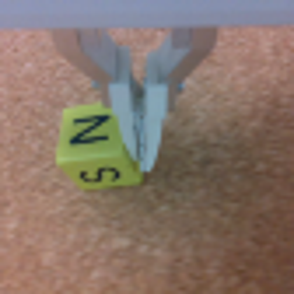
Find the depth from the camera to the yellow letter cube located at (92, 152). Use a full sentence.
Along the camera's viewing axis, the yellow letter cube located at (92, 152) is 24.5cm out.
